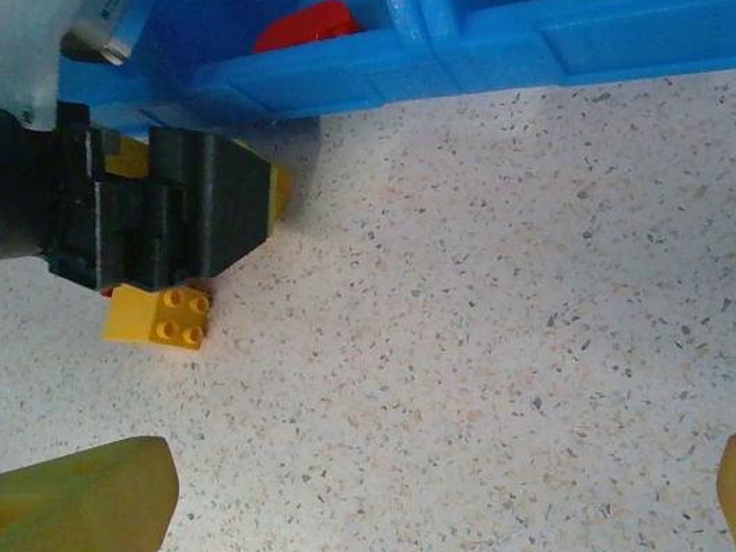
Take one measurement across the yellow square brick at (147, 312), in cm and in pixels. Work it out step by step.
True size ≈ 5.0 cm
Edges: (109, 308), (208, 319)
Size in the image = √((208 - 109)² + (319 - 308)²) = 100 px
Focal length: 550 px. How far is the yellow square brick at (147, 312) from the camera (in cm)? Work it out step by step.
Depth = focal length · true size / size in the image = 550 · 5.0 / 100 = 27.5 cm
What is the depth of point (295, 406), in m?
0.254
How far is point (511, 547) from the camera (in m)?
0.194
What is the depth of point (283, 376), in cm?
26.3
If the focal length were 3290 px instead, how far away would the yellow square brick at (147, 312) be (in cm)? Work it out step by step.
Depth = focal length · true size / size in the image = 3290 · 5.0 / 100 = 164.5 cm
